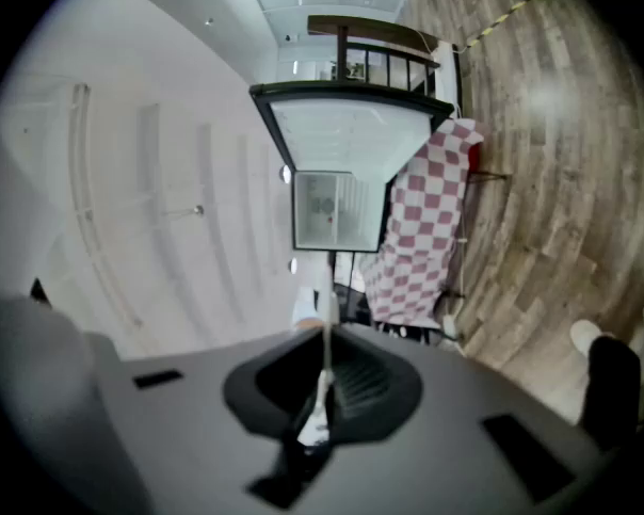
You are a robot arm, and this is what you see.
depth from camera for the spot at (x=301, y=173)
Roughly 681 millimetres from the viewpoint.

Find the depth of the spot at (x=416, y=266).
Approximately 731 millimetres.

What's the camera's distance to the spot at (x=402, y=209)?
It's roughly 609 millimetres from the lens.

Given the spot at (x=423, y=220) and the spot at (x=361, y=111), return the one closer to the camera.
The spot at (x=361, y=111) is in front.

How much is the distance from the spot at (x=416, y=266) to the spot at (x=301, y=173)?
714 millimetres or so.

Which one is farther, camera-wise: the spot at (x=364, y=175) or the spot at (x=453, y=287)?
The spot at (x=453, y=287) sits farther back.

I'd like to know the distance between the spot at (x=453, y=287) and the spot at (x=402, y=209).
Roughly 962 millimetres in a straight line.

